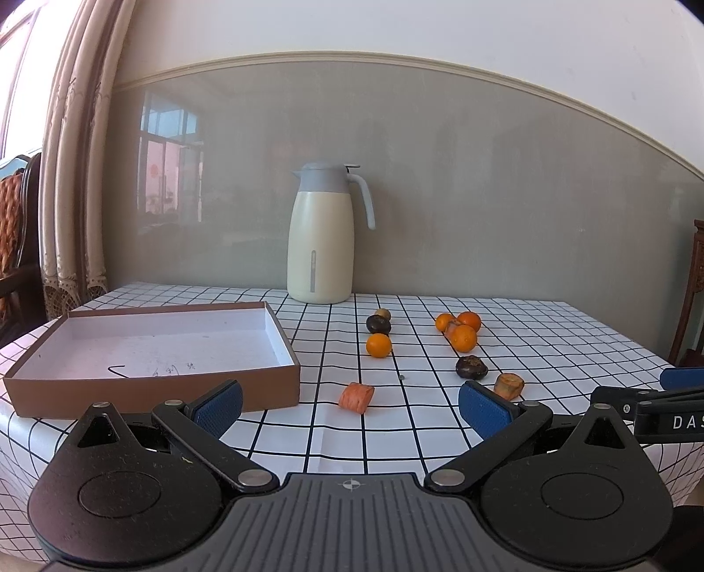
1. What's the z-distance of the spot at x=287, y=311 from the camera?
59.7 centimeters
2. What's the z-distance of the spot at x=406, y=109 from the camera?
64.9 centimeters
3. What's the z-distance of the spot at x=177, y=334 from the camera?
44.4 centimeters
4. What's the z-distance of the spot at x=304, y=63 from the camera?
61.2 centimeters
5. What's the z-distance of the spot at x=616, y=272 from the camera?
75.8 centimeters
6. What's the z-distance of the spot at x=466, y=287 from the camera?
76.4 centimeters
